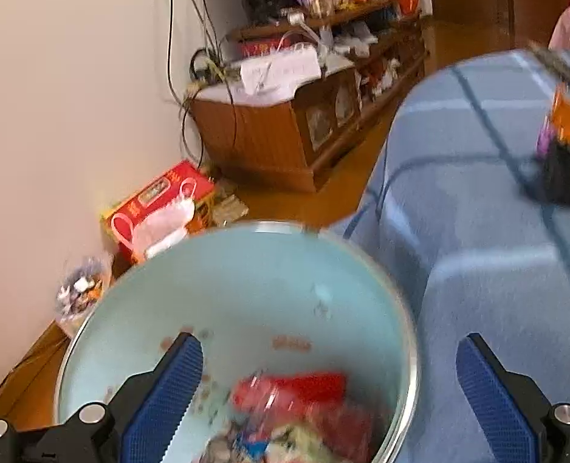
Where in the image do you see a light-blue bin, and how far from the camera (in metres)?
(231, 302), 0.308 metres

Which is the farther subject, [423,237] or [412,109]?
[412,109]

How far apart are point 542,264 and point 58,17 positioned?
1.300 m

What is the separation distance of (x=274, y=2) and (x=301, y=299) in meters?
1.483

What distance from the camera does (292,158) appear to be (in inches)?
50.09

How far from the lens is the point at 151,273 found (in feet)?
0.876

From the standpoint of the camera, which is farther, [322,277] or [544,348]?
[322,277]

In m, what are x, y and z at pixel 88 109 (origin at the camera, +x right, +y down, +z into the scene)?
(-0.648, -0.392, 1.056)

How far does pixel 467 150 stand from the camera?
0.258 meters

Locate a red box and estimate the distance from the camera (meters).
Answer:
[157,204], 1.096 meters

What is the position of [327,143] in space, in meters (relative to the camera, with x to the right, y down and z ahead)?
(0.152, -0.321, 1.341)

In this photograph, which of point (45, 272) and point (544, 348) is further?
point (45, 272)

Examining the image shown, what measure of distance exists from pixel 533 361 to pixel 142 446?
5.94 inches

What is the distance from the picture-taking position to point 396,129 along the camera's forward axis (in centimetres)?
31.5

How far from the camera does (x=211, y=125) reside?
4.454ft

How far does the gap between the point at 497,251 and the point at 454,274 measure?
0.029 meters

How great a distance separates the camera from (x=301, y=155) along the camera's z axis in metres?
1.245

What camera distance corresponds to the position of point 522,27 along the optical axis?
8.179 ft

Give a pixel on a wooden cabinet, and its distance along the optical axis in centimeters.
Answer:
(280, 132), 121.8 centimeters

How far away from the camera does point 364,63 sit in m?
1.415
